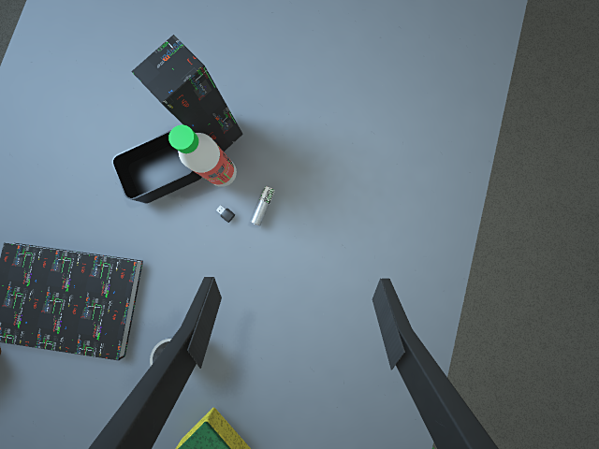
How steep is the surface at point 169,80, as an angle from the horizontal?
0 deg
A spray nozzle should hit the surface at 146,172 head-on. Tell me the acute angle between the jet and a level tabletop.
90 deg
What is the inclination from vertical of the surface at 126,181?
1 deg
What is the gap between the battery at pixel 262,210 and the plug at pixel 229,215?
3 cm
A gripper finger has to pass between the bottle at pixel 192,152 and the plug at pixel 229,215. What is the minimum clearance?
3 cm
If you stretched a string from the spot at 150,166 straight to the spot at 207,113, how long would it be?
18 cm
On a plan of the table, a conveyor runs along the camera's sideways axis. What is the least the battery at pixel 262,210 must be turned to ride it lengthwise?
68 deg
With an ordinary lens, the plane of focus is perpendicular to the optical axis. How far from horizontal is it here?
5 deg
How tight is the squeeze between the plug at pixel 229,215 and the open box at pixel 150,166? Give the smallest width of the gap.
6 cm
